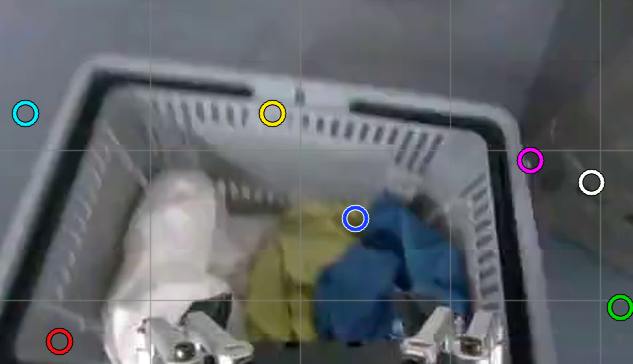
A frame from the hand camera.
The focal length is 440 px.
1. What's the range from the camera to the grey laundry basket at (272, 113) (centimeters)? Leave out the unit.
42.0
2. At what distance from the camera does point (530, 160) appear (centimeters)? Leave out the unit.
57.6
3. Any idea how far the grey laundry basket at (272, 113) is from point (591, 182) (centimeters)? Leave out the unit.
37.5
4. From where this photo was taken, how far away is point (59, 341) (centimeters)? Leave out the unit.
33.5
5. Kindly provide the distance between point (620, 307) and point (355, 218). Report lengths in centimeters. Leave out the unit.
34.8
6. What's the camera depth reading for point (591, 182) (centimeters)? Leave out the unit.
50.9
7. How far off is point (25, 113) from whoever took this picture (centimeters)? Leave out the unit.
56.9
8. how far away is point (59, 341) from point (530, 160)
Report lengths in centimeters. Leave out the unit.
56.4
